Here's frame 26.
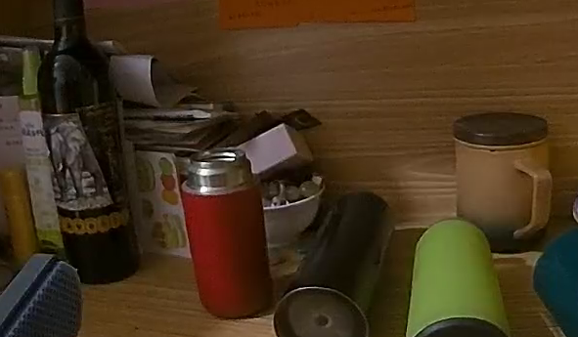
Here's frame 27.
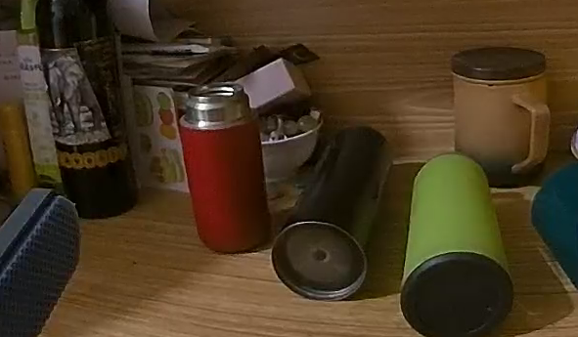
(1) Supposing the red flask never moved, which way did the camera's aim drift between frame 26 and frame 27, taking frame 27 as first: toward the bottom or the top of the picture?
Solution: the top
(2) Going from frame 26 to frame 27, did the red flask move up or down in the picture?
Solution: up
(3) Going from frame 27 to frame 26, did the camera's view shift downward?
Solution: no
